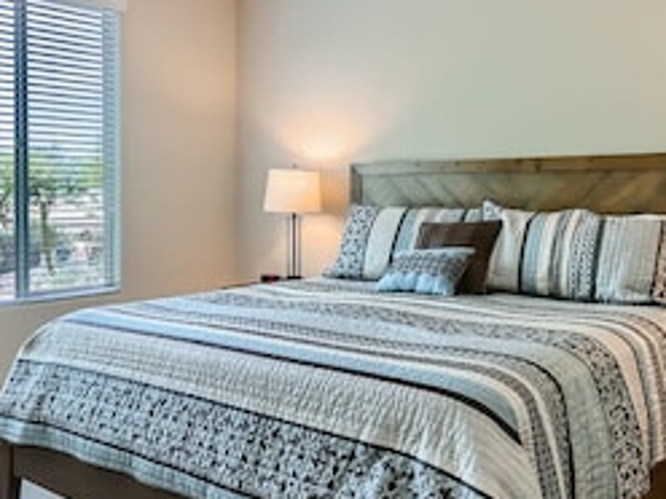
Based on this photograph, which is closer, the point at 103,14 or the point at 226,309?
the point at 226,309

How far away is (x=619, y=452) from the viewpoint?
2219 mm

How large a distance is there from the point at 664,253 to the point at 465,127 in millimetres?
1355

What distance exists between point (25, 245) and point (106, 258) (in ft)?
1.74

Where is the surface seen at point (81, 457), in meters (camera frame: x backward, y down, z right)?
(-2.52, 0.68, -0.83)

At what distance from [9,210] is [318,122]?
190 cm

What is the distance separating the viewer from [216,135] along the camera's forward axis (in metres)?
5.12

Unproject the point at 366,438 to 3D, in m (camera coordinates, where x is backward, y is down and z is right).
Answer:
(-1.87, 0.45, 0.08)

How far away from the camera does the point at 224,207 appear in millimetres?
5211

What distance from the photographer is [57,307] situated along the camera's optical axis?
425 cm

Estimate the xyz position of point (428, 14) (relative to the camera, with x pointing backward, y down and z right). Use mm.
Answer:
(-4209, -1327, 527)

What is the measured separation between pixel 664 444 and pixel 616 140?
158 cm

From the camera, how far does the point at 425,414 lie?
181 centimetres

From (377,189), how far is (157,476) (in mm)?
2512

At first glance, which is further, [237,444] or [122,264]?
[122,264]

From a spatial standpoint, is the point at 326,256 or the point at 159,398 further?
the point at 326,256

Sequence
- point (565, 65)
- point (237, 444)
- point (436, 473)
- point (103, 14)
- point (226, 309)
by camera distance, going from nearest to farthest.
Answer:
point (436, 473)
point (237, 444)
point (226, 309)
point (565, 65)
point (103, 14)

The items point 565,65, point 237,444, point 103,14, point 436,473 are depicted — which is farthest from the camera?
point 103,14

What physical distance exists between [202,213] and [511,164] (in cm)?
214

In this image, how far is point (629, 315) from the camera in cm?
283

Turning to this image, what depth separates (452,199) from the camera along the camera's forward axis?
410 cm

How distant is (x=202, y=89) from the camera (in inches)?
197

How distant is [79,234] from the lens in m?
4.38
